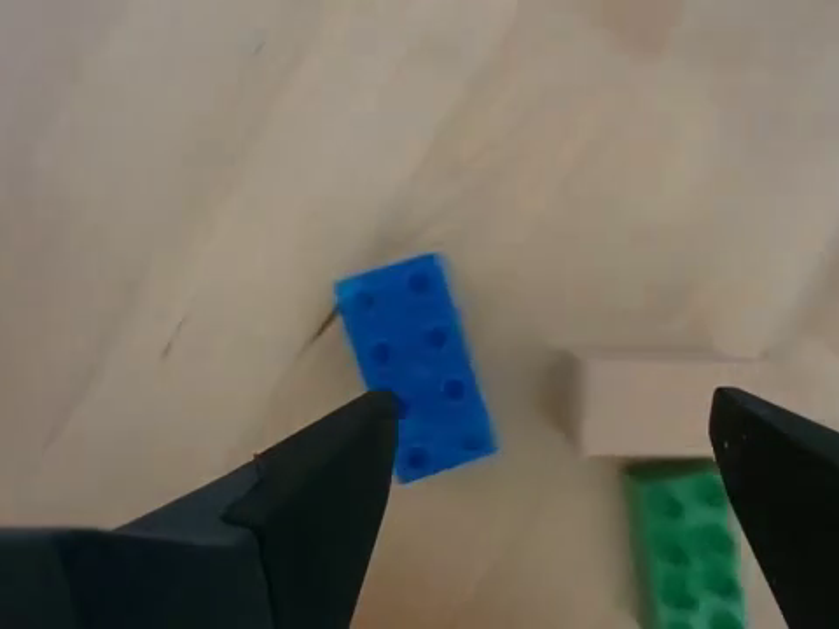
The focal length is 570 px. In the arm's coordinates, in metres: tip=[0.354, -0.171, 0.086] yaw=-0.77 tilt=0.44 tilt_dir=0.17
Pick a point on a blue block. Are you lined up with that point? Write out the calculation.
Blue block: pixel (416, 369)
Going straight down, the gripper lands at: (474, 384)
Error right in the image ≈ -0.018 m
Error up in the image ≈ 0.005 m
Image right, in the arm's axes = (cos(yaw), sin(yaw)) = (cos(-0.77), sin(-0.77)) = (0.718, -0.696)
Image up, in the arm's axes = (-sin(yaw), cos(yaw)) = (0.696, 0.718)
Move = error right × image right + error up × image up = -0.018 × (0.718, -0.696) + 0.005 × (0.696, 0.718) = (-0.009, 0.016) m
Goal = tip + move = (0.354, -0.171) + (-0.009, 0.016) = (0.345, -0.155) m
Length of the move = √((-0.009)² + 0.016²) = 0.018 m
Lined up (within 0.02 m)? 0.018 < 0.02, so yes
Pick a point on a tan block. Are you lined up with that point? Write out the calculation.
Tan block: pixel (656, 406)
Going straight down, the gripper lands at: (474, 384)
Error right in the image ≈ 0.059 m
Error up in the image ≈ -0.009 m
Image right, in the arm's axes = (cos(yaw), sin(yaw)) = (cos(-0.77), sin(-0.77)) = (0.718, -0.696)
Image up, in the arm's axes = (-sin(yaw), cos(yaw)) = (0.696, 0.718)
Move = error right × image right + error up × image up = 0.059 × (0.718, -0.696) + (-0.009) × (0.696, 0.718) = (0.036, -0.048) m
Goal = tip + move = (0.354, -0.171) + (0.036, -0.048) = (0.390, -0.219) m
Length of the move = √(0.036² + (-0.048)²) = 0.060 m
Lined up (within 0.02 m)? 0.060 ≥ 0.02, so no
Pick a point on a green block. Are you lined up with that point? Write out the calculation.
Green block: pixel (686, 542)
Going straight down, the gripper lands at: (474, 384)
Error right in the image ≈ 0.075 m
Error up in the image ≈ -0.058 m
Image right, in the arm's axes = (cos(yaw), sin(yaw)) = (cos(-0.77), sin(-0.77)) = (0.718, -0.696)
Image up, in the arm's axes = (-sin(yaw), cos(yaw)) = (0.696, 0.718)
Move = error right × image right + error up × image up = 0.075 × (0.718, -0.696) + (-0.058) × (0.696, 0.718) = (0.013, -0.094) m
Goal = tip + move = (0.354, -0.171) + (0.013, -0.094) = (0.367, -0.265) m
Length of the move = √(0.013² + (-0.094)²) = 0.095 m
Lined up (within 0.02 m)? 0.095 ≥ 0.02, so no
